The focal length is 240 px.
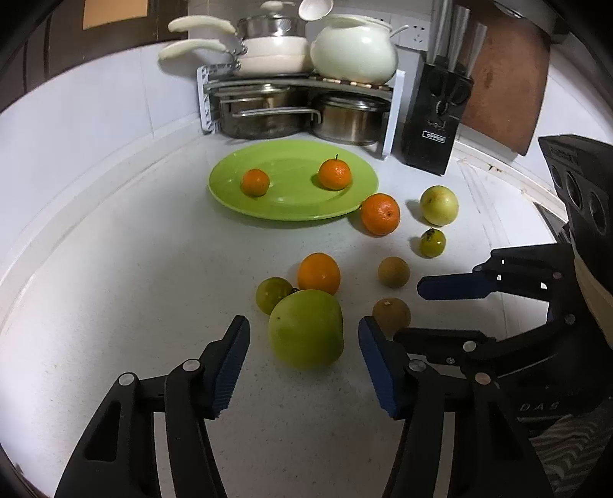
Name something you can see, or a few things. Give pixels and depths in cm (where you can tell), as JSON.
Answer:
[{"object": "black knife block", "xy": [437, 118], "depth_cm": 30.3}, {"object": "yellow apple", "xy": [439, 204], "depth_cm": 23.2}, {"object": "wooden board", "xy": [502, 84]}, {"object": "big green apple", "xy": [305, 333], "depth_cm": 12.1}, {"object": "brown round fruit", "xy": [391, 315], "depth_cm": 15.3}, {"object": "green plate", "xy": [295, 208], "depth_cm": 24.8}]

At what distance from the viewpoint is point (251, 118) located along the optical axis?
38.4 cm

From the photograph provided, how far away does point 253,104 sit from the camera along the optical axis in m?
0.359

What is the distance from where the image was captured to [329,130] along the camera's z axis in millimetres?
411

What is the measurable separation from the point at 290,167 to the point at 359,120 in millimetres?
186

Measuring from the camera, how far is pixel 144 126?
317 mm

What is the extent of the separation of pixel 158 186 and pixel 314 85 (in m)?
0.303

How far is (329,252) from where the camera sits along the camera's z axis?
221 mm

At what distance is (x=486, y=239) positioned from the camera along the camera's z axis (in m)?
0.252

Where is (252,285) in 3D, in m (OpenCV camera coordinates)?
(-0.043, 0.021, 0.192)

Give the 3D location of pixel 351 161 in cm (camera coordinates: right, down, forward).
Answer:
(7.2, -14.7, 32.7)

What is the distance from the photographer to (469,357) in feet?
0.272

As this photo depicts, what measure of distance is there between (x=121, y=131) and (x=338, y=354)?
46.6 centimetres

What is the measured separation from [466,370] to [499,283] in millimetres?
72

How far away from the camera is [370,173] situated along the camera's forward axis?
0.298 meters

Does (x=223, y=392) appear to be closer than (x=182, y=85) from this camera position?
Yes

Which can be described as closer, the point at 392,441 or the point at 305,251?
the point at 392,441
